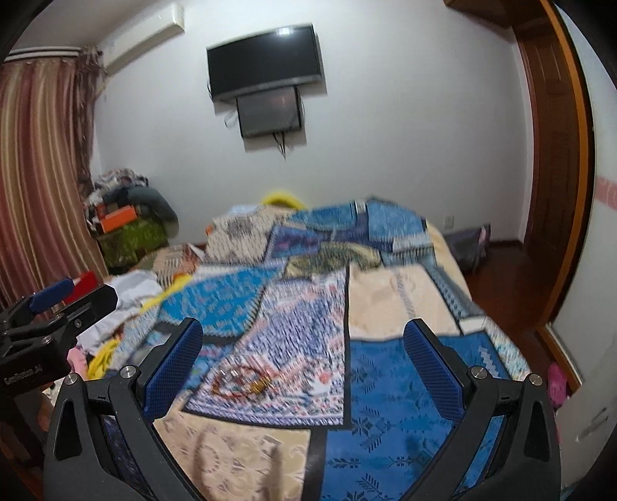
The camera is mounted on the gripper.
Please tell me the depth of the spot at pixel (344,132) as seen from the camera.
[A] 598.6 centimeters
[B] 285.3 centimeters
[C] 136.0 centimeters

C

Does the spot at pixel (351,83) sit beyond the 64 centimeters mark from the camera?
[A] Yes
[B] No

A

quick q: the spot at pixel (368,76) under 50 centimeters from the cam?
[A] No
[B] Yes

A

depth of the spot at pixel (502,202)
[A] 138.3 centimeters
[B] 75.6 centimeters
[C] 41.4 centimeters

A

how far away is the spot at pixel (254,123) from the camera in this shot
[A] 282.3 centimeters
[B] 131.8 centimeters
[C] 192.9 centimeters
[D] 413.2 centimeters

B

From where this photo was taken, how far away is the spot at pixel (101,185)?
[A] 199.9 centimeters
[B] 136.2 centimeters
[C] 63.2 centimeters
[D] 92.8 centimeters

B

